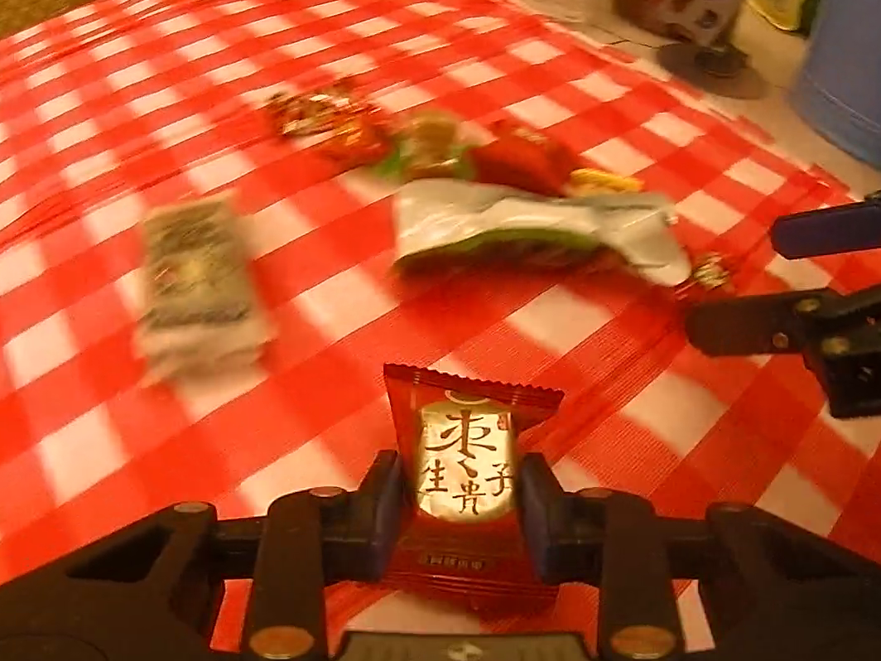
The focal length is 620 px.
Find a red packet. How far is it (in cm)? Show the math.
Position in the image: (459, 428)
Edges: (466, 606), (473, 379)
Apparent size = sqrt((473 - 466)^2 + (606 - 379)^2) = 227 px
Actual size ≈ 5.9 cm
Depth = focal length * actual size / apparent size = 620 * 5.9 / 227 = 16.1 cm
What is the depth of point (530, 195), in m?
0.239
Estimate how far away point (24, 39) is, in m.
0.426
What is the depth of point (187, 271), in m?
0.203
